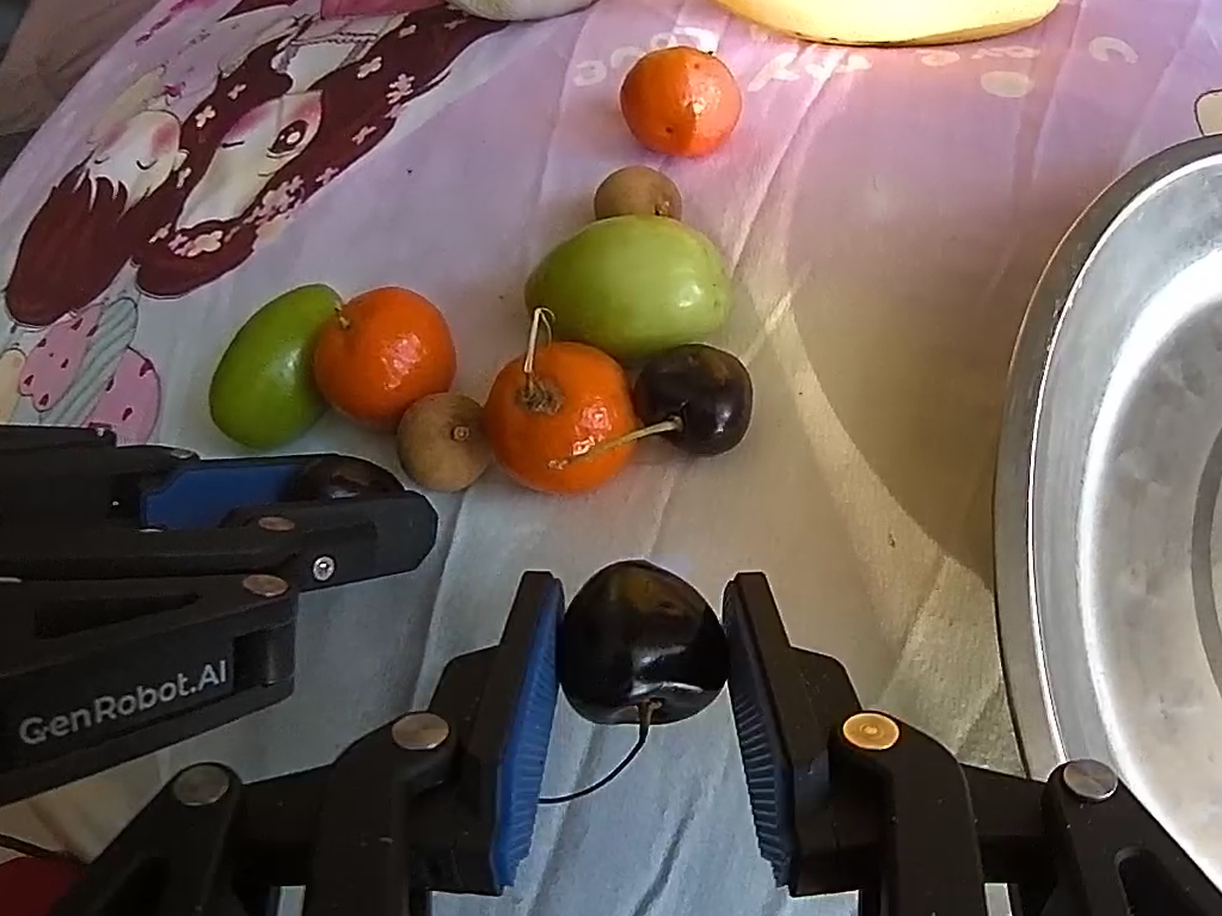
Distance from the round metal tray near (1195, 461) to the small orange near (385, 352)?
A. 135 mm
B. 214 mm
B
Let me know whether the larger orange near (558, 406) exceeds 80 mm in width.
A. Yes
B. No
B
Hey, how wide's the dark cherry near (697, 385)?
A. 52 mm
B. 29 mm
B
